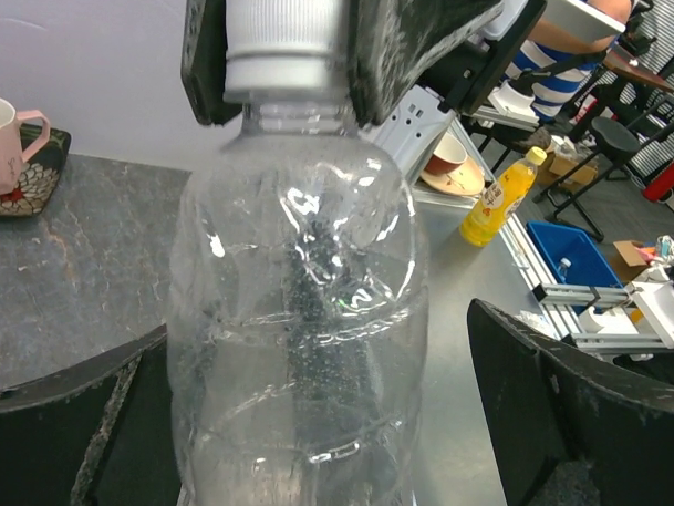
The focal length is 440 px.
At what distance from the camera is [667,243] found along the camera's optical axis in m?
2.268

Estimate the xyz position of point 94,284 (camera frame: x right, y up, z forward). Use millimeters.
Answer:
(-307, -39, 552)

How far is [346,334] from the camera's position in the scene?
79 millimetres

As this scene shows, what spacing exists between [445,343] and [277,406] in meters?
0.638

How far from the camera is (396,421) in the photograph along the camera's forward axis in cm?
8.6

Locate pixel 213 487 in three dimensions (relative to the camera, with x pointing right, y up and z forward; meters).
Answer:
(-0.023, -0.044, 0.081)

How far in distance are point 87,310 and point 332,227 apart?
1.790 feet

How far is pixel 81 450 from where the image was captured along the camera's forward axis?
0.074 meters

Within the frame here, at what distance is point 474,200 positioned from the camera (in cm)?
98.3

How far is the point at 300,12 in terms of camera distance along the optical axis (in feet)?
0.256

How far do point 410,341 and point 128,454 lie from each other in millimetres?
62

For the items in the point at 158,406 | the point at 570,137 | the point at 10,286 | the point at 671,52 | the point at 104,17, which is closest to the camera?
the point at 158,406

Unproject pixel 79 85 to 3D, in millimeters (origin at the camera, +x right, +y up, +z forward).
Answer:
(-391, 254, 659)

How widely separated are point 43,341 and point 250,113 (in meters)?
0.523

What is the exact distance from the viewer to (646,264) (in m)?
2.186

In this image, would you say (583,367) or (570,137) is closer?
(583,367)

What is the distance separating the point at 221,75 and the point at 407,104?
408 mm

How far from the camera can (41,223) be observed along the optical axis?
58.4 centimetres

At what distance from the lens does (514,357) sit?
106 mm

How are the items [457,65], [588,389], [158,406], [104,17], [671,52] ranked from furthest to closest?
1. [671,52]
2. [104,17]
3. [457,65]
4. [158,406]
5. [588,389]

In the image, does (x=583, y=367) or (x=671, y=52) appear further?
(x=671, y=52)

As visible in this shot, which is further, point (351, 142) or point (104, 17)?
point (104, 17)

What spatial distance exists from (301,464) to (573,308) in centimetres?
92.4
